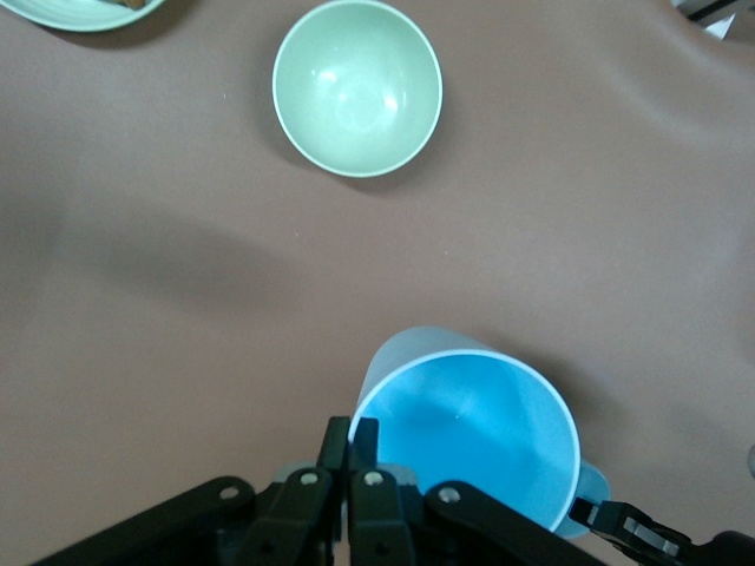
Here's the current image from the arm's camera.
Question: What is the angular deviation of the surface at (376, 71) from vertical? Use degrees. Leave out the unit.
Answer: 73

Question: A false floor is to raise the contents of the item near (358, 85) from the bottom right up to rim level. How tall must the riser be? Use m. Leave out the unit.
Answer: 0.041

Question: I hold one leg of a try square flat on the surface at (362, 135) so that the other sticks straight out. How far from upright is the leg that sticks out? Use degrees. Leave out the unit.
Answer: 18

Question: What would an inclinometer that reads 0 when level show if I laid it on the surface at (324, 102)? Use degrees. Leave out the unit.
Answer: 13

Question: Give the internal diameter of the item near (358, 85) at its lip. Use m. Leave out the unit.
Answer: 0.127

